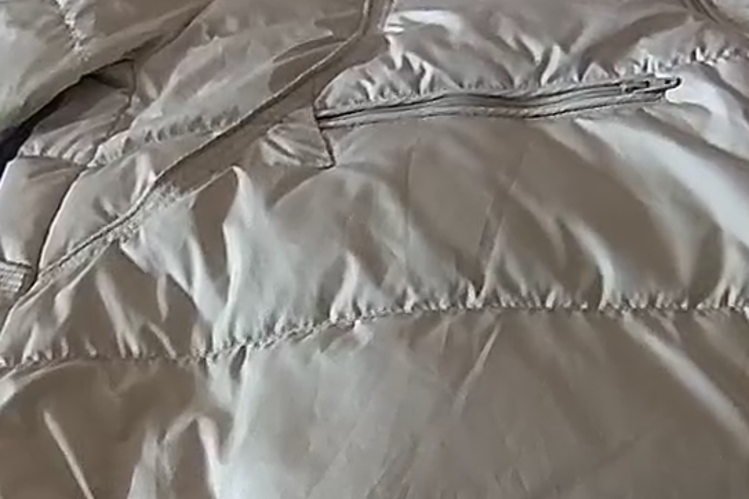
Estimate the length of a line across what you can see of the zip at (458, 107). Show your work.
Real size ≈ 12.2 cm
Edges: (317, 117), (665, 94)
Size in pixels = √((665 - 317)² + (117 - 94)²) = 349 px
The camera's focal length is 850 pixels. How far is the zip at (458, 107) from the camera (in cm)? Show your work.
Depth = focal length · real size / size in pixels = 850 · 12.2 / 349 = 29.7 cm
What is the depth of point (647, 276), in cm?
23.3
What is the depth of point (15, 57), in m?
0.326
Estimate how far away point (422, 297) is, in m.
0.231
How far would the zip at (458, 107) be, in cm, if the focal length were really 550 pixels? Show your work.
Depth = focal length · real size / size in pixels = 550 · 12.2 / 349 = 19.2 cm
